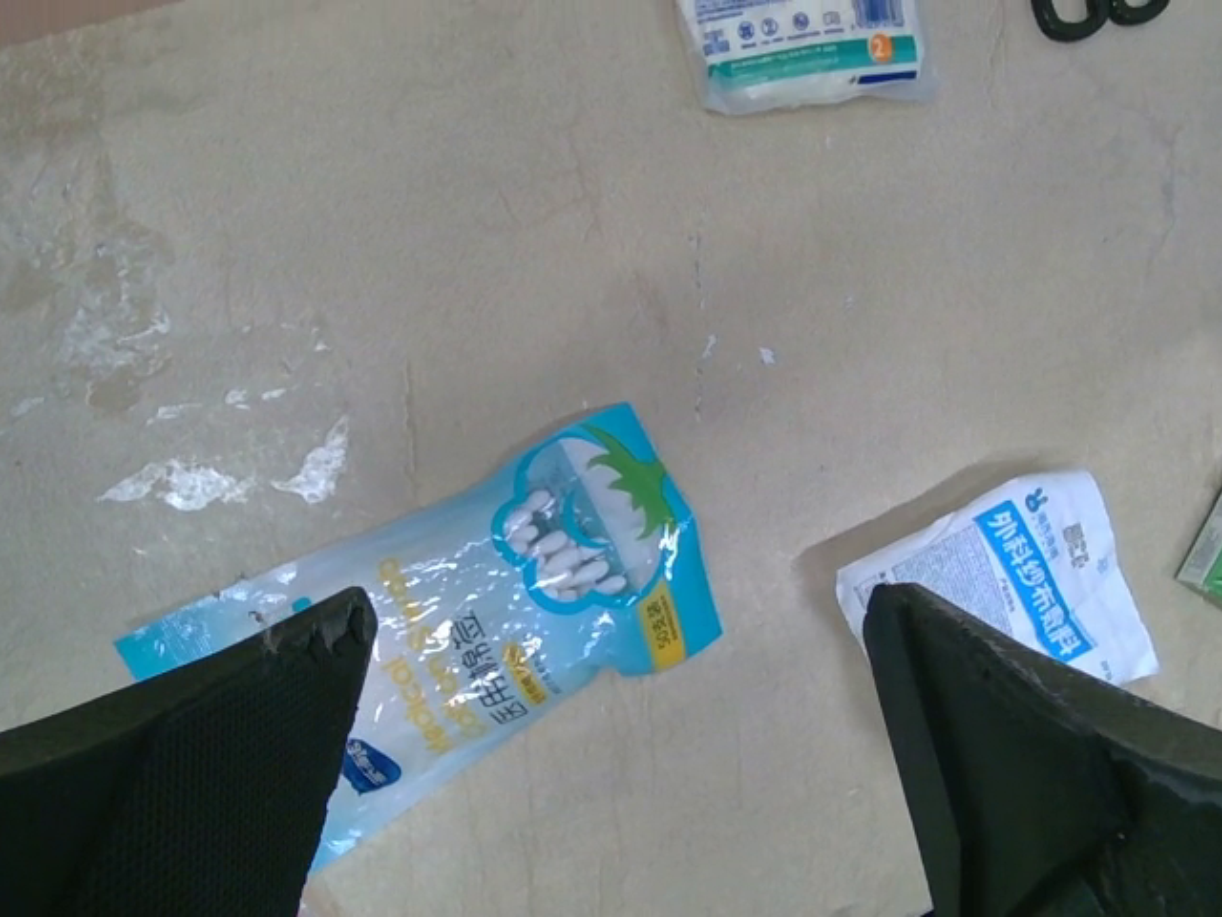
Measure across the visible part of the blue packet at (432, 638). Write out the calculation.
Physical size ≈ 8.1 cm
Edge pixels: (378, 528), (488, 749)
Size in the image = sqrt((488 - 378)^2 + (749 - 528)^2) = 247 px
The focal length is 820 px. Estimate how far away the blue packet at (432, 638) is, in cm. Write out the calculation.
Depth = focal length * physical size / size in the image = 820 * 8.1 / 247 = 26.9 cm
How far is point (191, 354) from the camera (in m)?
0.250
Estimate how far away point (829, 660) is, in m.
0.308
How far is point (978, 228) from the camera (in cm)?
31.3
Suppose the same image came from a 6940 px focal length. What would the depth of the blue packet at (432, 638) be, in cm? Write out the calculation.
Depth = focal length * physical size / size in the image = 6940 * 8.1 / 247 = 227.6 cm
